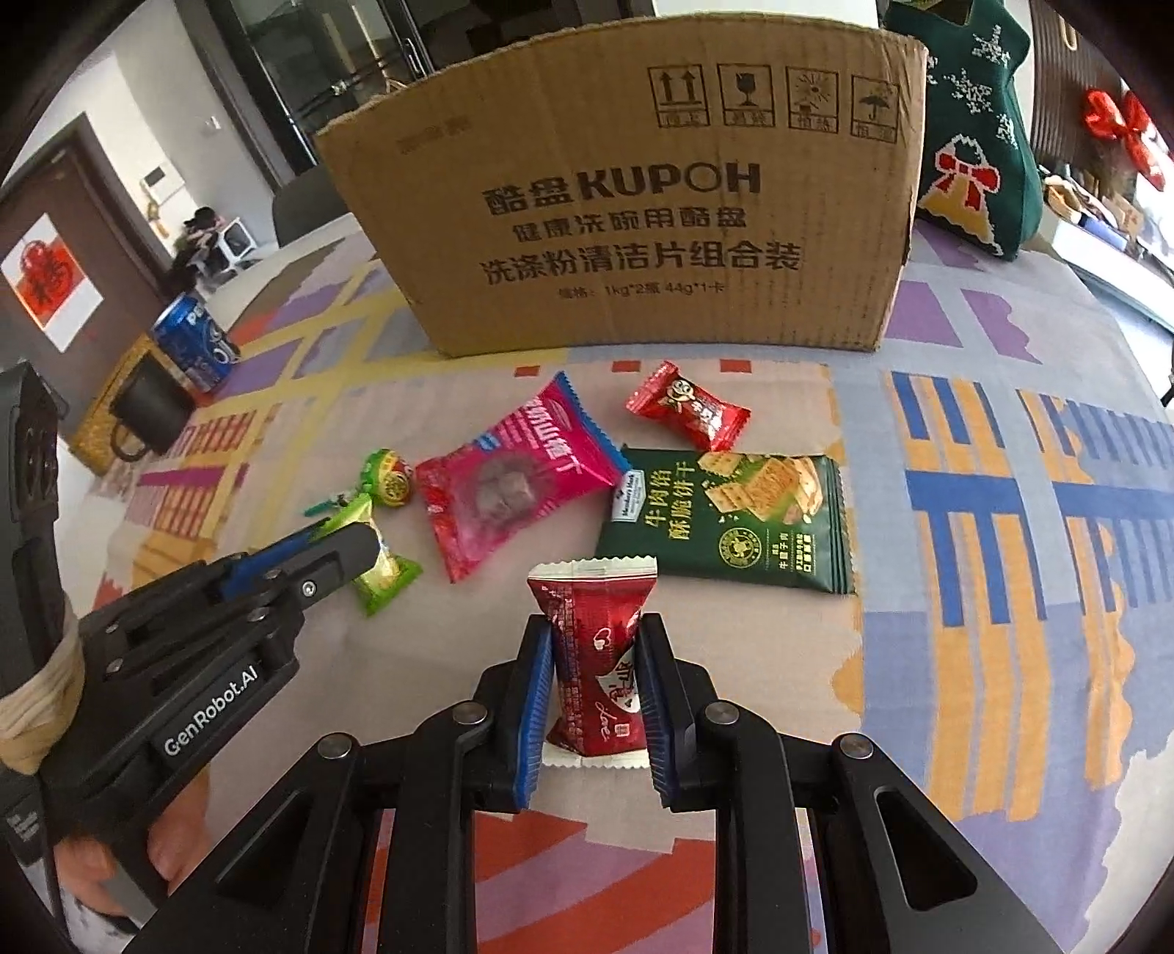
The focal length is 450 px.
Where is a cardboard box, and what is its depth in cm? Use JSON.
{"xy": [711, 177], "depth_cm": 12.1}
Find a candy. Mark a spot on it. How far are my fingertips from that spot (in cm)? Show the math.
Where the fingertips would meet: pixel (597, 630), depth: about 12.9 cm
Candy: pixel (544, 455), depth: about 15.7 cm
Ahead = object depth - fingertip depth = 15.7 - 12.9 = 2.8 cm
Right of the fingertips: about -1.8 cm
Down from the fingertips: about -5.4 cm
Total distance = sqrt(ahead^2 + right^2 + down^2) = sqrt(2.8^2 + (-1.8)^2 + (-5.4)^2) = 6.3 cm
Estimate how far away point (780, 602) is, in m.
0.14
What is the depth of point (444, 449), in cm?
20.4
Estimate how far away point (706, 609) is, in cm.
14.1
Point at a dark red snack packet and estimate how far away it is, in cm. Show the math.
Location: (670, 398)
Edges: (644, 383), (737, 437)
Span in the image = sqrt((737 - 644)^2 + (437 - 383)^2) = 108 px
True span: about 4.2 cm
Depth = focal length * true span / span in the image = 450 * 4.2 / 108 = 17.5 cm
